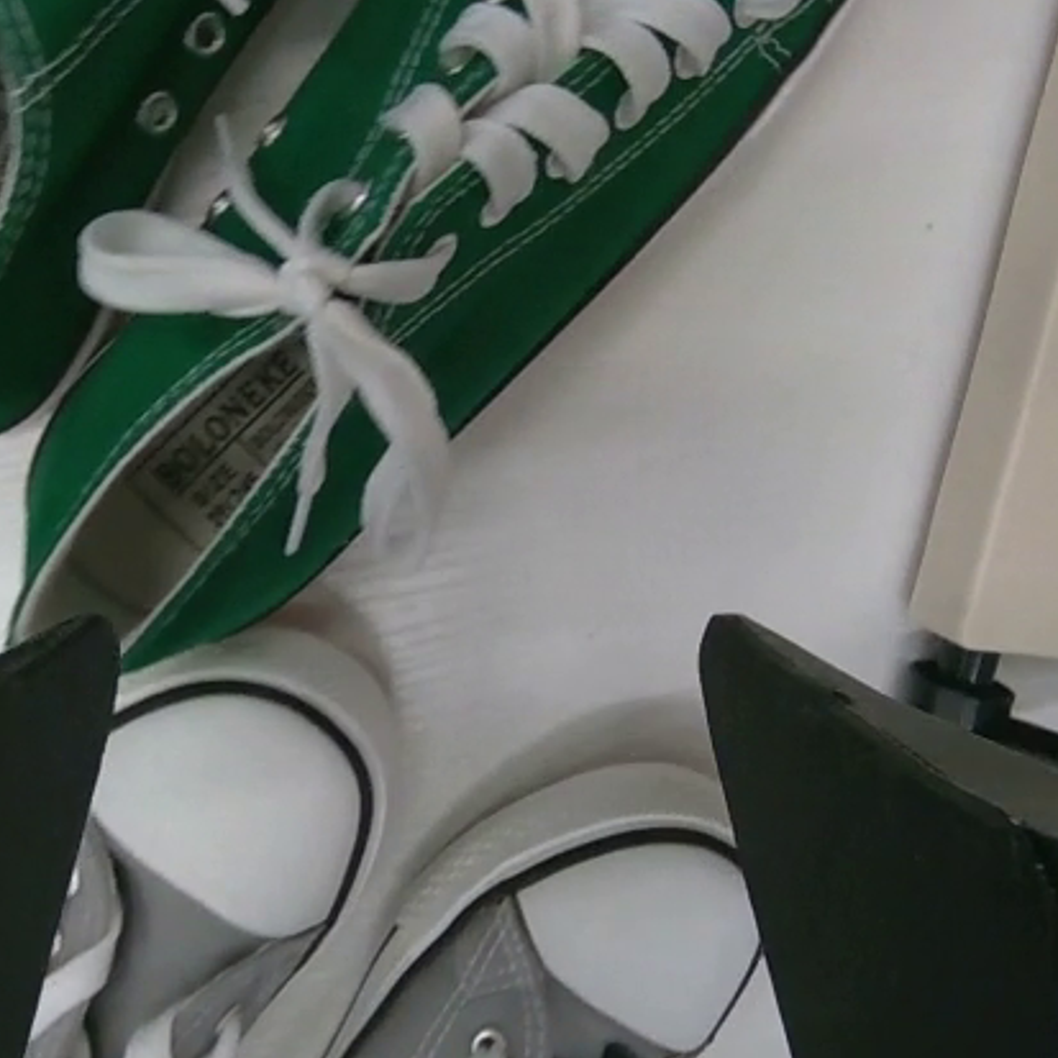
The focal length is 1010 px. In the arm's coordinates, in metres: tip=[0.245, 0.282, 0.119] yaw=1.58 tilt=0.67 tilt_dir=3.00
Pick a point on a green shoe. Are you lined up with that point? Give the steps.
Green shoe: pixel (564, 42)
Going straight down, the gripper lands at: (373, 537)
Error right in the image: about 0.032 m
Error up in the image: about 0.093 m
Image right, in the arm's axes = (cos(yaw), sin(yaw)) = (cos(1.58), sin(1.58)) = (-0.009, 1.000)
Image up, in the arm's axes = (-sin(yaw), cos(yaw)) = (-1.000, -0.009)
Move = error right * image right + error up * image up = 0.032 * (-0.009, 1.000) + 0.093 * (-1.000, -0.009) = (-0.093, 0.031) m
Goal = tip + move = (0.245, 0.282) + (-0.093, 0.031) = (0.152, 0.313) m
Length of the move = sqrt((-0.093)^2 + 0.031^2) = 0.098 m
Lined up (within 0.02 m)? 0.098 >= 0.02, so no
